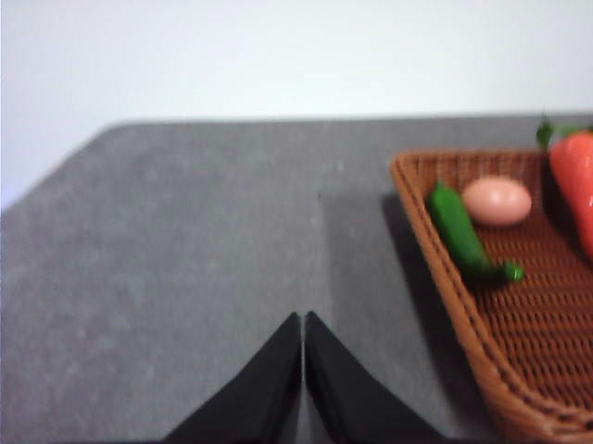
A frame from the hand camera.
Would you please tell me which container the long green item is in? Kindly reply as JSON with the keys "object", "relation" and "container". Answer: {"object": "long green item", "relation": "in", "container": "brown basket"}
The small pinkish egg located at (498, 200) from the wicker basket located at (435, 251), distance? Use millimeters. Leave out the unit. Answer: 132
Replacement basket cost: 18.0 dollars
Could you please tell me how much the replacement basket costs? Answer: The replacement basket costs 18.0 dollars.
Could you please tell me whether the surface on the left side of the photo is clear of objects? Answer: Yes, the left side of the surface is clear.
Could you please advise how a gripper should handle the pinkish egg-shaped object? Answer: Grip it gently around its sides.
